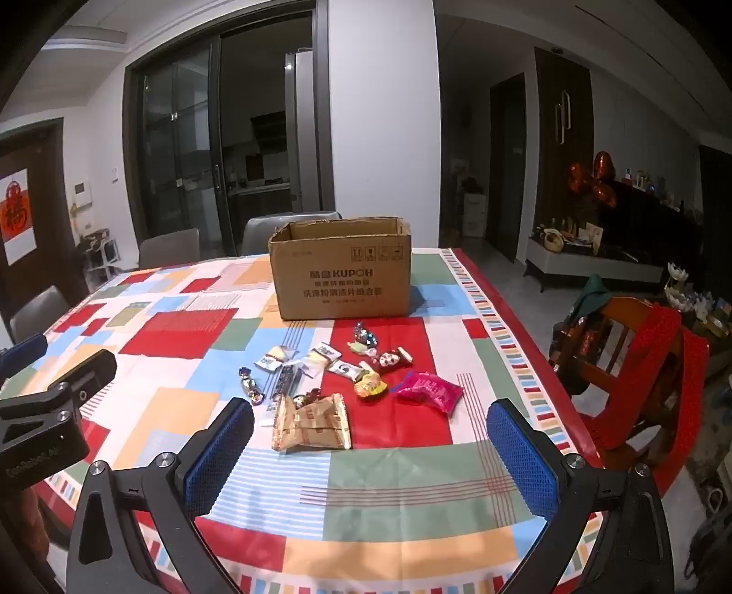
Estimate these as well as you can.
sensor-to-point x=239, y=381 distance (inches):
14.5
point x=400, y=528 observed depth (inches):
7.4
greater camera distance (point x=527, y=164, point x=192, y=402):
point x=527, y=164
range to point x=480, y=225 (inches):
137.3
camera depth of point x=314, y=493 (inches):
8.8
depth of point x=280, y=82 (inches):
109.4
